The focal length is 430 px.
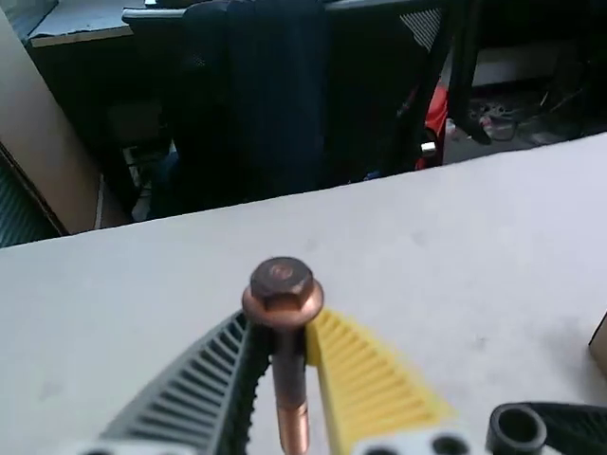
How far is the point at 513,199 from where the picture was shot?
466 millimetres

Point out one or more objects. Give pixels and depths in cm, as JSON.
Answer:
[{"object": "copper bolt", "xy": [285, 342], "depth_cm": 11.9}, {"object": "dark chair", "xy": [285, 95], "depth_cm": 68.8}]

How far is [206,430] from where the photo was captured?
0.268ft

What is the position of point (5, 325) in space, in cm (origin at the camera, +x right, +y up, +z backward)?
(-31.4, -10.1, -44.8)

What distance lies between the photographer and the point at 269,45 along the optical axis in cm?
63.4

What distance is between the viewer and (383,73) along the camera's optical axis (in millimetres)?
742

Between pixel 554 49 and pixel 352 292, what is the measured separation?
234.6cm

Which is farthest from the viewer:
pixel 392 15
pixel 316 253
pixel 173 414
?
pixel 392 15

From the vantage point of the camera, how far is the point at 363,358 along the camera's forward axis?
100mm

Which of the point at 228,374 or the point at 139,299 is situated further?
the point at 139,299

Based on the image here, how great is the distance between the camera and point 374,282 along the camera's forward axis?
40.1cm

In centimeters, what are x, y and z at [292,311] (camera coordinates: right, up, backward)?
(-0.3, -2.2, -11.5)

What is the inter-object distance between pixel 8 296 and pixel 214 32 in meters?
0.45

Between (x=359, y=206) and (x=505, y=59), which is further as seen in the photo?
(x=505, y=59)

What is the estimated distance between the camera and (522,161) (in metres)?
0.52

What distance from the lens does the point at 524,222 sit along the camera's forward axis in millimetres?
435

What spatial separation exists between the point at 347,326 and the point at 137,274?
0.41 metres

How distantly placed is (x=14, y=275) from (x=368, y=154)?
2.075 ft
